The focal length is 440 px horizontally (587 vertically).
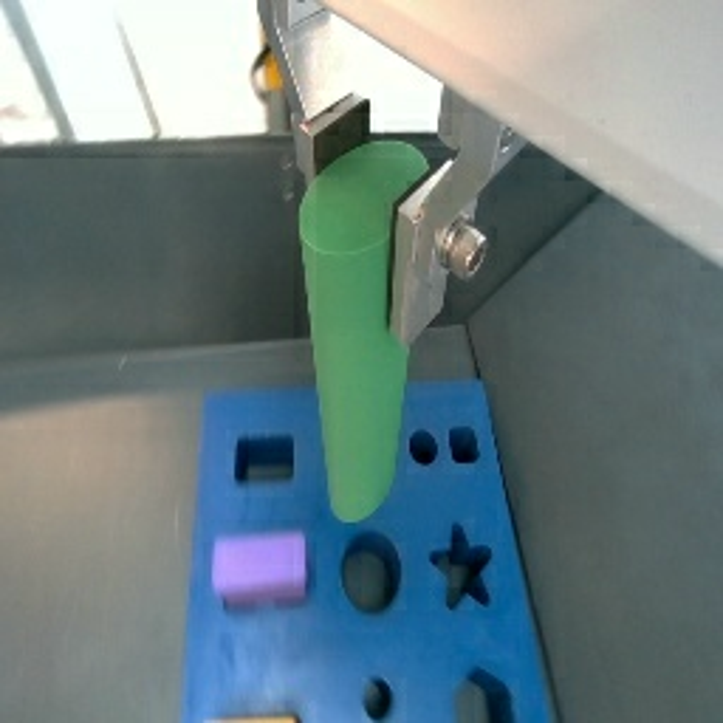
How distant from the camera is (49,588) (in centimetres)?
32.9

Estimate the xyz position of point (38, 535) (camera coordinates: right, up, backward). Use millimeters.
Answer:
(-247, -102, -343)

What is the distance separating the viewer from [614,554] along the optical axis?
31.8 cm

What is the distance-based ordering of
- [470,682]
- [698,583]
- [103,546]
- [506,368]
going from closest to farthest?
[698,583]
[470,682]
[103,546]
[506,368]

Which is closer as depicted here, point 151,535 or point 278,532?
point 278,532

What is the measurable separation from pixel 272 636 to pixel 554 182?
0.348 metres

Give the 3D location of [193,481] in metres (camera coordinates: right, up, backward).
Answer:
(-0.135, -0.076, -0.370)

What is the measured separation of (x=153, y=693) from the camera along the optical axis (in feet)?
1.014

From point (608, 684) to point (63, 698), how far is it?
37.9 centimetres

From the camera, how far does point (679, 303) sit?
1.057ft

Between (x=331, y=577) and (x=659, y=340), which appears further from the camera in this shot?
(x=659, y=340)

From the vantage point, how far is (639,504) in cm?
31.4

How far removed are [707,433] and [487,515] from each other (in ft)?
0.498

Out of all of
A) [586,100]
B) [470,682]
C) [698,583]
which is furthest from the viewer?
[470,682]

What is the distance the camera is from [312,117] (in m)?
0.132

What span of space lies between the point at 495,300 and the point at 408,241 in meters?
0.343

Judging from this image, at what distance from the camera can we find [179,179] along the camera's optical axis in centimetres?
33.1

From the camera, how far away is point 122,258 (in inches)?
14.06

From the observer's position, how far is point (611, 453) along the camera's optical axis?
334 mm

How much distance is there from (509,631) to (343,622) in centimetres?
11.4

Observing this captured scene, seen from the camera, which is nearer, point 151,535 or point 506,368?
point 151,535

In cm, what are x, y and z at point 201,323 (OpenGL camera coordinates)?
(-14.0, 2.6, -40.6)

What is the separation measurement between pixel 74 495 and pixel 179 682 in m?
0.144
